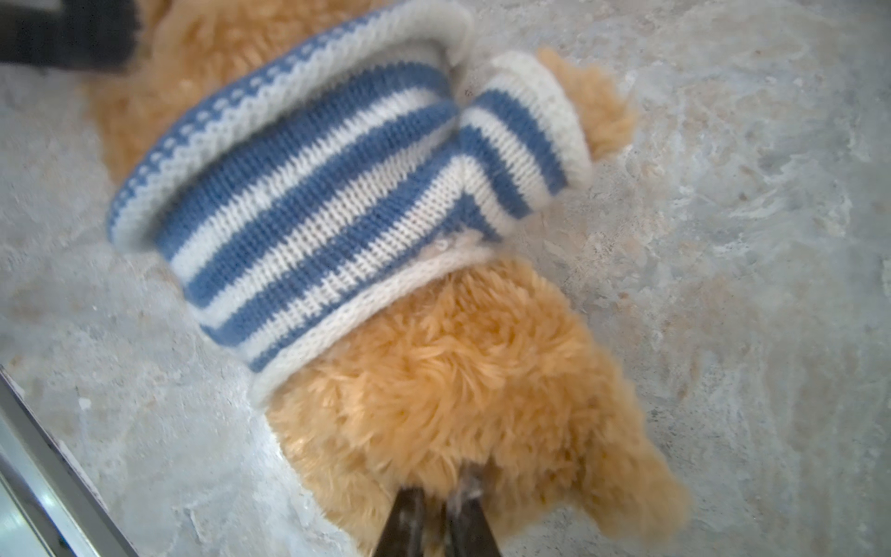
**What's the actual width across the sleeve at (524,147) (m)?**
Best guess: 0.032 meters.

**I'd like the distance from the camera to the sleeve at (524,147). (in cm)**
Somewhere near 8.5 centimeters.

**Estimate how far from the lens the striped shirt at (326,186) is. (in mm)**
Looks like 72 millimeters.

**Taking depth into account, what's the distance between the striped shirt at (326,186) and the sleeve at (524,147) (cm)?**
approx 5.3 centimeters

